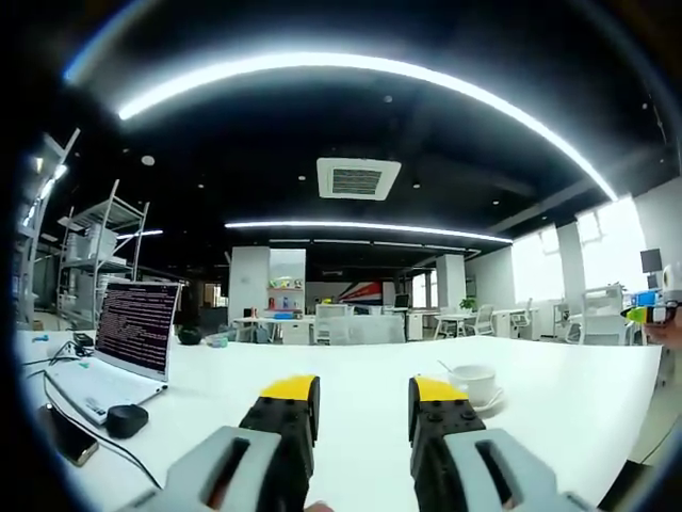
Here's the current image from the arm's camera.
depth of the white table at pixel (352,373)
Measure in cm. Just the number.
64.4
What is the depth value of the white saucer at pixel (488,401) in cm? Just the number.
32.7
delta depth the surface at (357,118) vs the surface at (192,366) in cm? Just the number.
129.0
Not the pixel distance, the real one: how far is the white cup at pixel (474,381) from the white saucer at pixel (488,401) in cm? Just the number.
6.7
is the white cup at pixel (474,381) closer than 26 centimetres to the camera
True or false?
false
